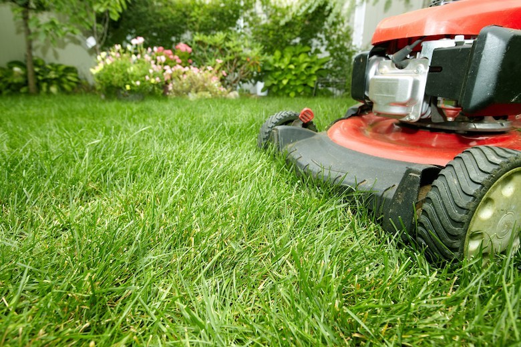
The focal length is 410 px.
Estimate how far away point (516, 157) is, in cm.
80.3
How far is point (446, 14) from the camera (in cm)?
104.0
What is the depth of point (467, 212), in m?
0.775
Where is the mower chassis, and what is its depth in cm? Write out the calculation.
Location: (359, 175)
Edge pixels: (272, 133), (417, 201)
Span in the image = √((417 − 272)² + (201 − 133)²) = 160 px
Actual span ≈ 40.5 cm
Distance from the camera = focal length × actual span / span in the image = 410 × 40.5 / 160 = 103.8 cm
